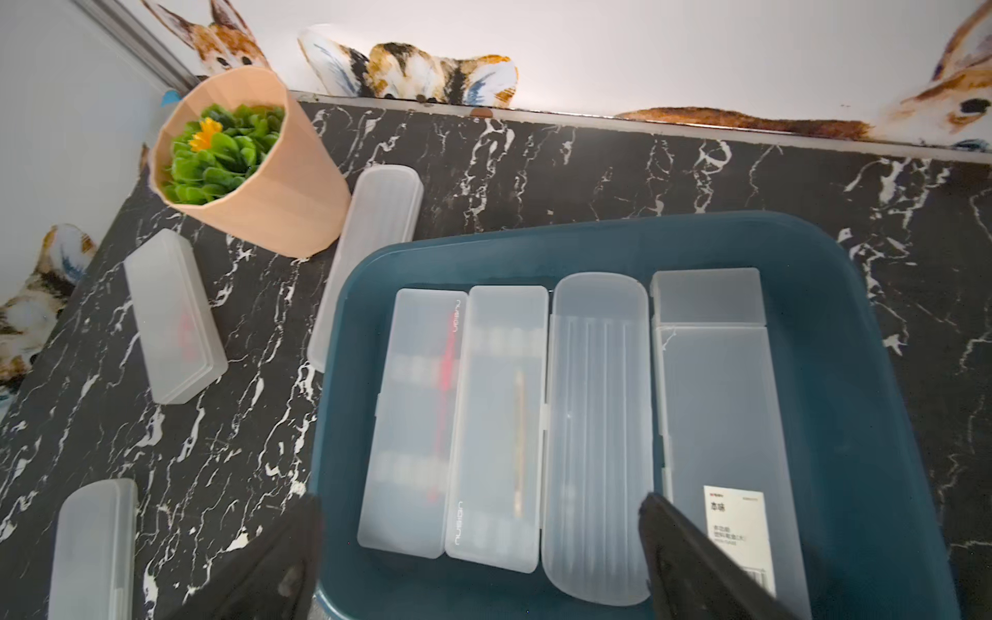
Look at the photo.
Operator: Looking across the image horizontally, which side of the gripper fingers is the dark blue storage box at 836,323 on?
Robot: right
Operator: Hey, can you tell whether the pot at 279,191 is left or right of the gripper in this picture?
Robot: left
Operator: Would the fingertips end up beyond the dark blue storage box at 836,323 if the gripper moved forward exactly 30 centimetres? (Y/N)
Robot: Y.
